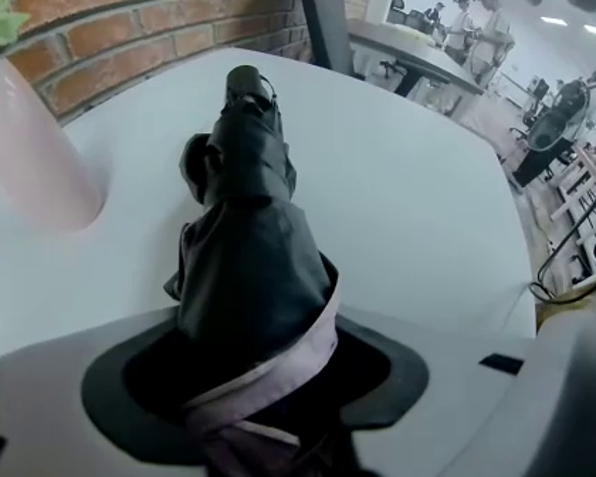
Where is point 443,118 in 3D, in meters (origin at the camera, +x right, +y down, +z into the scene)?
(0.280, -0.204, 0.333)

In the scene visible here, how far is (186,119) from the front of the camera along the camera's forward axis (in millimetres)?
209

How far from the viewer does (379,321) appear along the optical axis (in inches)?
6.70

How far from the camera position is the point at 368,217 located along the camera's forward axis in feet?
0.612

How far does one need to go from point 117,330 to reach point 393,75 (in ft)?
12.739

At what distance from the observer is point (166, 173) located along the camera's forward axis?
16.8 centimetres

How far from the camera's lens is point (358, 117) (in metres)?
0.270

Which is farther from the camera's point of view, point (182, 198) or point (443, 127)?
point (443, 127)

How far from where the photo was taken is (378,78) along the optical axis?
8.224 ft

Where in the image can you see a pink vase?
(29,152)

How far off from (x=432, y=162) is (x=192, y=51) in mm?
475

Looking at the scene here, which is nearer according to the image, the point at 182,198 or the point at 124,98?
the point at 182,198

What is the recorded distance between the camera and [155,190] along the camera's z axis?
0.158m

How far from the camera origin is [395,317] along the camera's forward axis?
0.154m

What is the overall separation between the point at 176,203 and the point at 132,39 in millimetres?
312

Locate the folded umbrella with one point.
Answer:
(251, 246)

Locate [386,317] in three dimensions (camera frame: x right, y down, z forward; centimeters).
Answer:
(6.5, 5.8, 15.6)

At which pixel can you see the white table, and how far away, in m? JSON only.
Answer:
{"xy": [410, 217], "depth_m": 0.196}

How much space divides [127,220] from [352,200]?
0.195 meters

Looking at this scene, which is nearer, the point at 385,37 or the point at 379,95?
the point at 379,95
